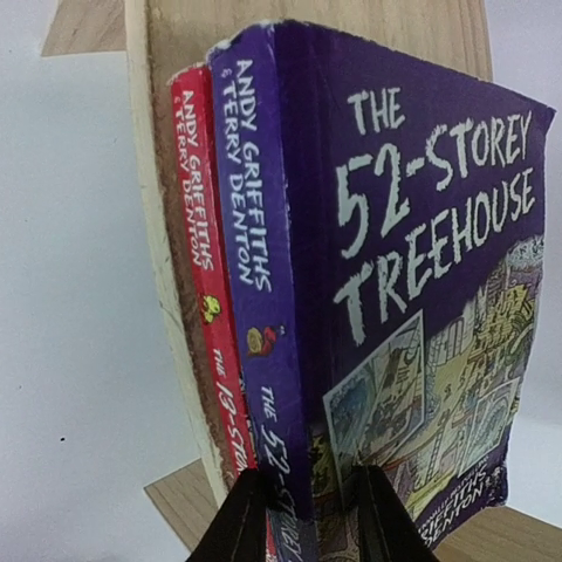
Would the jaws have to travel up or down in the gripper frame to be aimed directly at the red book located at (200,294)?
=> Up.
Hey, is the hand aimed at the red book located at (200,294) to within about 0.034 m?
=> No.
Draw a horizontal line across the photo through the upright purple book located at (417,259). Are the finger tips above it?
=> No.
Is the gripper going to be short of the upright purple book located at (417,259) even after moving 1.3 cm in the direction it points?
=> Yes.
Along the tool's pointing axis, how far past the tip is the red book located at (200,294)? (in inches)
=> About 0.9 in.
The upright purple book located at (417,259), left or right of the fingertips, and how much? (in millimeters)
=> Right by 25 mm.
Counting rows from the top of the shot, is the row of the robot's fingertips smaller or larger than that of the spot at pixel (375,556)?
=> Smaller.
